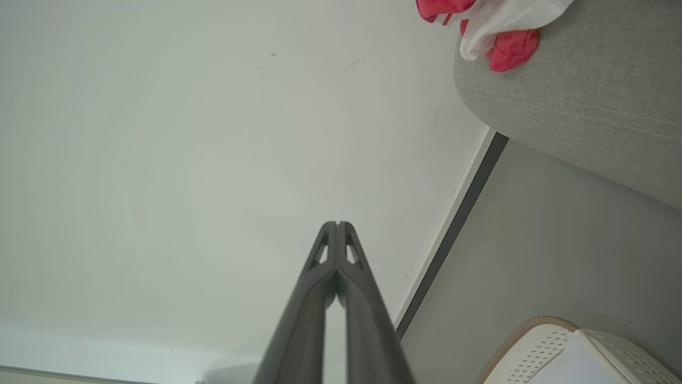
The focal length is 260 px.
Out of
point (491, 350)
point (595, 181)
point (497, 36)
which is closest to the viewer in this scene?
point (497, 36)

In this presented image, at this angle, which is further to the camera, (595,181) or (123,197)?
(123,197)

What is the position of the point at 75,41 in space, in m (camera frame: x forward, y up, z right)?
(0.470, 0.330, -0.509)

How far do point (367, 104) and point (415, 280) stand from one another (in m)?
0.566

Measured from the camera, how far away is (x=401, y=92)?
1.879 feet

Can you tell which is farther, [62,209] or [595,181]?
[62,209]

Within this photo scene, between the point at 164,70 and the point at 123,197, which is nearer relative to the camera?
the point at 164,70

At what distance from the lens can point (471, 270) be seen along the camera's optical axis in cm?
70.8

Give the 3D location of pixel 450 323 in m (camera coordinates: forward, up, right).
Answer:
(0.749, -0.321, 0.320)

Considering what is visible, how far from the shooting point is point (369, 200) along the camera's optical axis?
699mm

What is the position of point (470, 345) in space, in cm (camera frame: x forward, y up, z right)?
(66.1, -34.3, 33.6)

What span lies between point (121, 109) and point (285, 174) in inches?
14.52

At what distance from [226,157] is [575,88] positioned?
2.022 feet

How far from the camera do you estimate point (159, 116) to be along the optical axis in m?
0.556

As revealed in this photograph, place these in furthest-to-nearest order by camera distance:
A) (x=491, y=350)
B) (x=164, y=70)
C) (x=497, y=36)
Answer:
1. (x=491, y=350)
2. (x=164, y=70)
3. (x=497, y=36)

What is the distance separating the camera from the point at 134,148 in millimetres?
582

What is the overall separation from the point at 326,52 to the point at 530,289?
642 mm

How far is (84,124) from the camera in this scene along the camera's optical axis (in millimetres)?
544

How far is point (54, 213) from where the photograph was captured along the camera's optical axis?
2.074 ft

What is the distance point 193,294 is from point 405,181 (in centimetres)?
73.4

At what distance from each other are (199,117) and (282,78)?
20.1cm

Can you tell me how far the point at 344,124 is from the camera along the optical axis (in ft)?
1.959

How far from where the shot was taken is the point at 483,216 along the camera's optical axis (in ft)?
2.284
